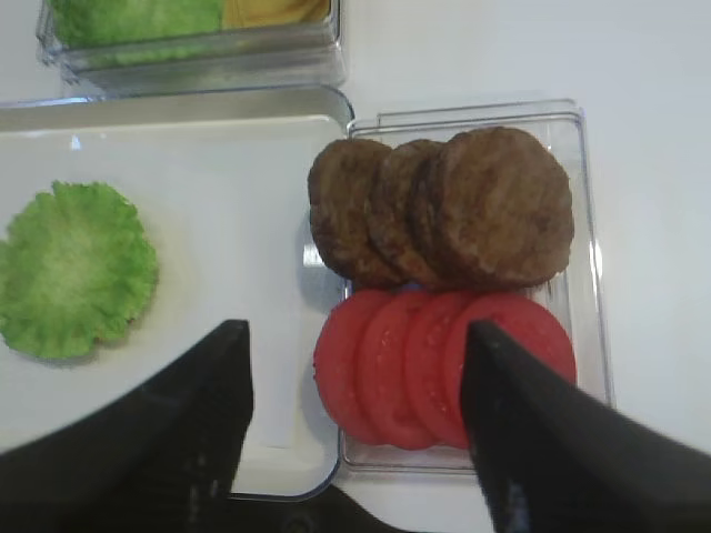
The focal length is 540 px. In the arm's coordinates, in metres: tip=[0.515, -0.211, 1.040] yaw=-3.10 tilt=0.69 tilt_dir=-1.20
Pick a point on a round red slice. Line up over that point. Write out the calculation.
Round red slice: at (381, 352)
Spot straight below the gripper: (437, 381)
Offset right in the picture ≈ -0.027 m
Offset up in the picture ≈ 0.014 m
Picture right, in the arm's axes = (cos(yaw), sin(yaw)) = (cos(-3.10), sin(-3.10)) = (-0.999, -0.042)
Picture up, in the arm's axes = (-sin(yaw), cos(yaw)) = (0.042, -0.999)
Move = offset right * picture right + offset up * picture up = -0.027 * (-0.999, -0.042) + 0.014 * (0.042, -0.999) = (0.028, -0.013) m
New position = tip + move = (0.515, -0.211) + (0.028, -0.013) = (0.543, -0.224) m
Length of the move = sqrt(0.028^2 + (-0.013)^2) = 0.031 m
Lined up already (within 0.02 m)? 0.031 >= 0.02, so no
